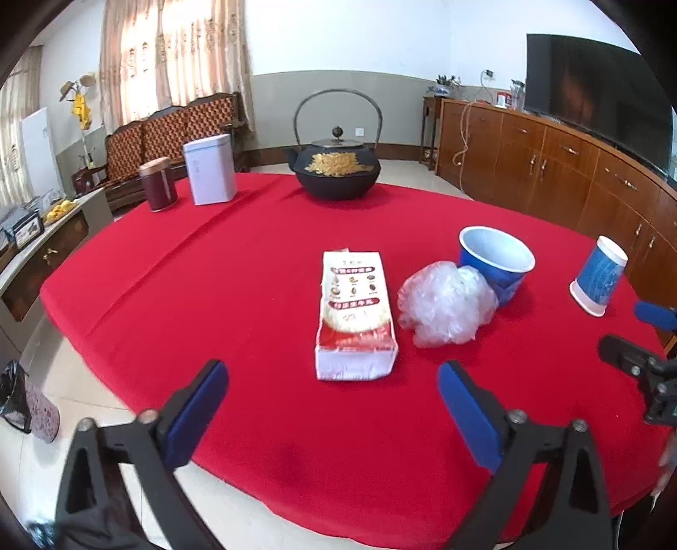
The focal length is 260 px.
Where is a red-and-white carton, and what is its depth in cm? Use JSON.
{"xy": [354, 314], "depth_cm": 17.6}
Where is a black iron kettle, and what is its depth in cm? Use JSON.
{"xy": [337, 167], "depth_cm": 35.5}
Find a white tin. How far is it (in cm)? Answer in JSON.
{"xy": [210, 170], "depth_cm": 38.9}
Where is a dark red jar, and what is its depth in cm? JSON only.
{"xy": [158, 184], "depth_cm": 40.0}
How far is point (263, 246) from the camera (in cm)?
30.5
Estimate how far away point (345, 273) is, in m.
0.21
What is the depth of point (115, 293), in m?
0.24
